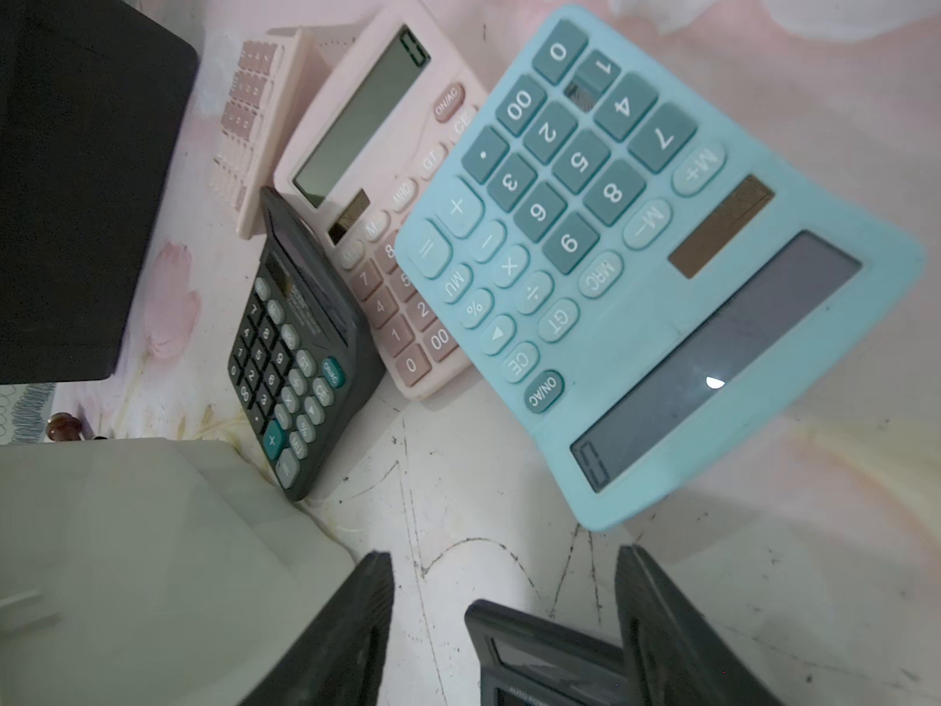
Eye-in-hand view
Operator: To touch the black calculator at (x=303, y=363), would the camera have to travel farther than the blue calculator at (x=648, y=280) is from it?
Robot: yes
Operator: If a tag for the gripper must sit beside it facing away from the black calculator at (x=303, y=363), should it go on the gripper's right or left side?
Robot: right
Operator: If the gripper closed right now aiming at the blue calculator at (x=648, y=280), on which side of the gripper, from the camera's view, would the blue calculator at (x=648, y=280) be left behind, left or right?
Robot: right
Operator: In the camera's view, should the gripper head right or left to get from the blue calculator at (x=648, y=280) to the black calculator at (x=303, y=363)?
Robot: left
